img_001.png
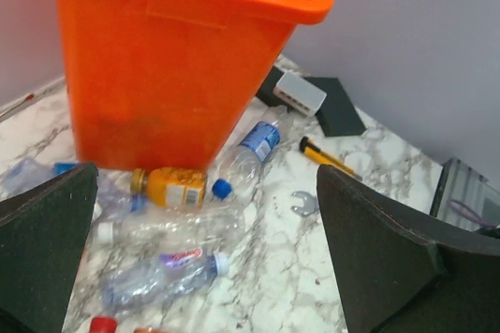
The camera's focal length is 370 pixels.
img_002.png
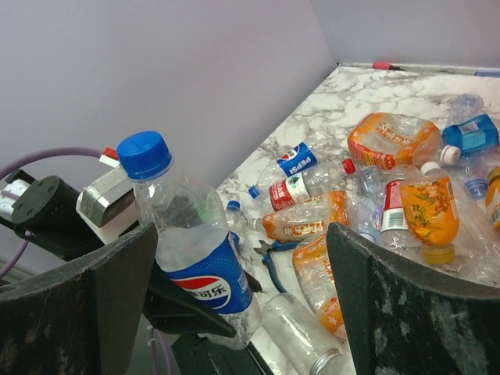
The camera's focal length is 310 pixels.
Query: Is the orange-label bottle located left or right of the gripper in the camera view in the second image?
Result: right
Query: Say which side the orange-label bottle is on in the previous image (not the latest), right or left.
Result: left
